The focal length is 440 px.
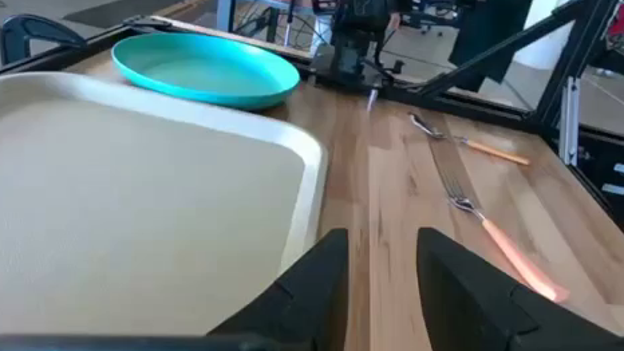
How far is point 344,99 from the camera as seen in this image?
27.73 inches

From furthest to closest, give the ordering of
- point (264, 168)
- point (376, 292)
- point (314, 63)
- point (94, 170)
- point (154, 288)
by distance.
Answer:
point (314, 63), point (264, 168), point (94, 170), point (376, 292), point (154, 288)

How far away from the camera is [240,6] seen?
195.7 centimetres

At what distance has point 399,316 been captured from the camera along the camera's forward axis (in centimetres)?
31.6

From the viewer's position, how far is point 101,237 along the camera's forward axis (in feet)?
1.079

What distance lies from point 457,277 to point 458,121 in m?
0.698

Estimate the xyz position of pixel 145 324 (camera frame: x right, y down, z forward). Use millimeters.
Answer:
(-100, 91, 271)

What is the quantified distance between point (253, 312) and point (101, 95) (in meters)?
0.512

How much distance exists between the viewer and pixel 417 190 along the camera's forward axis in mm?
487

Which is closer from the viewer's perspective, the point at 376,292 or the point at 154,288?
the point at 154,288

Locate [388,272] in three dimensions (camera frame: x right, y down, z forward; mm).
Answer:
(64, 80, 356)

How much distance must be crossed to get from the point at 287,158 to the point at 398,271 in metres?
0.187

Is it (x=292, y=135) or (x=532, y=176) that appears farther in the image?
(x=532, y=176)

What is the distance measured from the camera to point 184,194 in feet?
1.292

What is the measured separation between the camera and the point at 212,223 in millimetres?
367

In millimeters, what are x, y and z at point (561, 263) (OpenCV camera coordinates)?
(250, 88, 414)

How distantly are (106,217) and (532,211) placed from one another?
44.8 centimetres

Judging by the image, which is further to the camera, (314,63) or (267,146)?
(314,63)

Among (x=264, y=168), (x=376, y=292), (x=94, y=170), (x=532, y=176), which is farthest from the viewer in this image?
(x=532, y=176)

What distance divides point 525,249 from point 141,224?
36.0 cm

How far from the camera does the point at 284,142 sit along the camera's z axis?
509mm

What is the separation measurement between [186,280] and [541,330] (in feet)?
0.924

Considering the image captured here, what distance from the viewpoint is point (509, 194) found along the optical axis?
52.2 centimetres
